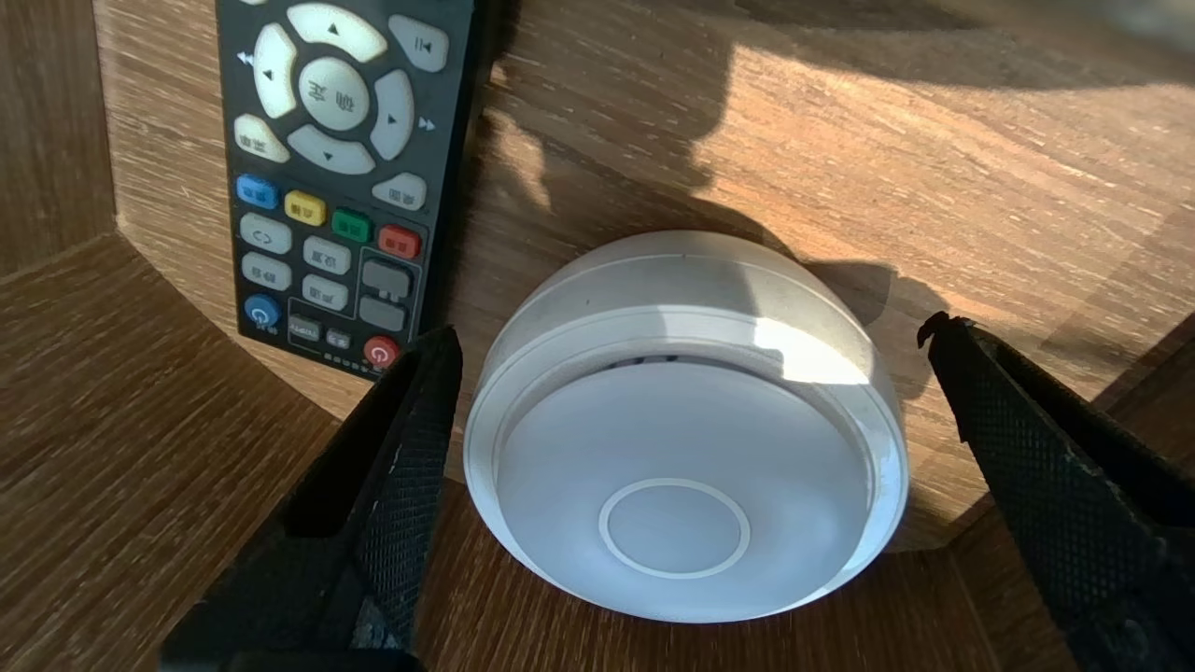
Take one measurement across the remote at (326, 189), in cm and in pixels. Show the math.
Physical size ≈ 5.2 cm
Opposite edges: (230, 189), (459, 189)
Apparent size = 459 − 230 = 229 px
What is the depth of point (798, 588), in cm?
11.5
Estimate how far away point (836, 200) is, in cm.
13.5
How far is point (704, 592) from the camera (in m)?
0.117
